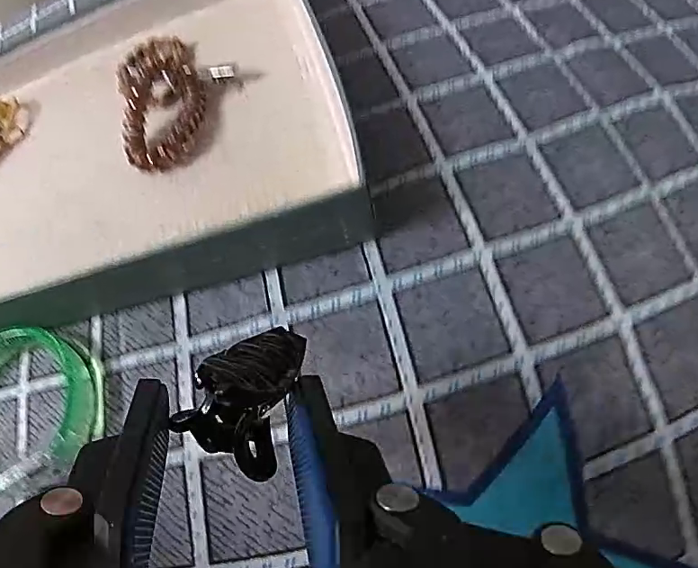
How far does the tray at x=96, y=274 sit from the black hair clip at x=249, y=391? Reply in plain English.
I'd say 4.1 inches.

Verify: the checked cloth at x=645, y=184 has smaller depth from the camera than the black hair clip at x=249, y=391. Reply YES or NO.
NO.

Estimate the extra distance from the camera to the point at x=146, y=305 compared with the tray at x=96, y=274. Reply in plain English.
My estimate is 1.1 inches.

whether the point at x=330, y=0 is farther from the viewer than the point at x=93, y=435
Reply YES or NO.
YES.

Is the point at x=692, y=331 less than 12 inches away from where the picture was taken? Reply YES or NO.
YES.

